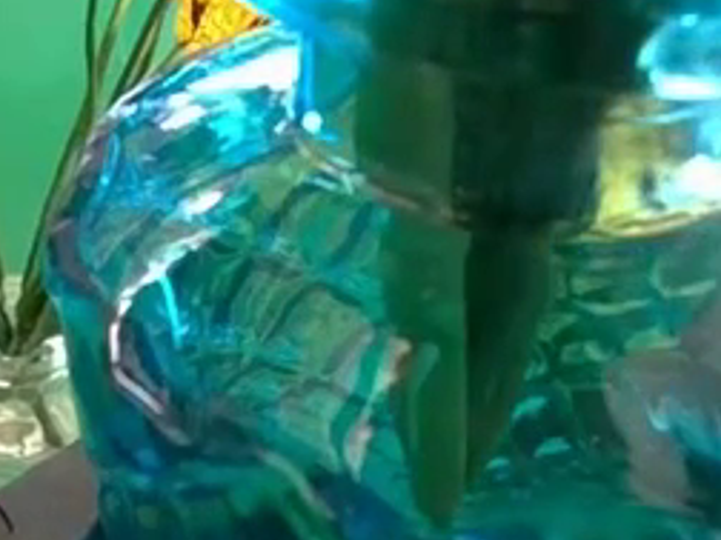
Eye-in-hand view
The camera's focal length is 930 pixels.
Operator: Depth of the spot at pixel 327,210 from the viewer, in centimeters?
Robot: 6.4
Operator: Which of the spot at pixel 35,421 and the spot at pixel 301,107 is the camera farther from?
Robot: spot at pixel 35,421
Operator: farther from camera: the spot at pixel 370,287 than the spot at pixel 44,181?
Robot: no
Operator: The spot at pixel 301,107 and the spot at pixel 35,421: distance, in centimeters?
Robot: 26.2
